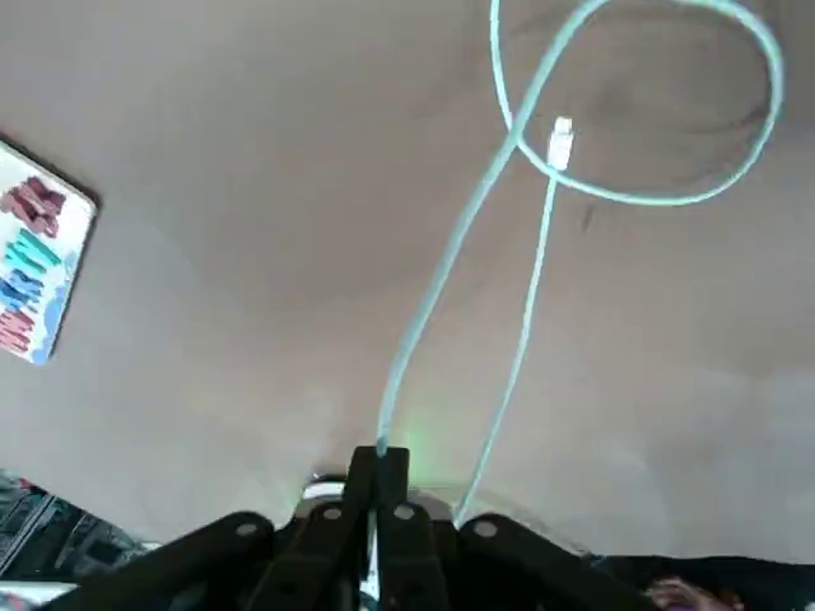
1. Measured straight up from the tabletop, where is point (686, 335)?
0 millimeters.
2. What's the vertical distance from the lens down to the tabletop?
257 millimeters.
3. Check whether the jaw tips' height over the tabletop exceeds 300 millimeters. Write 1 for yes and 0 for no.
0.
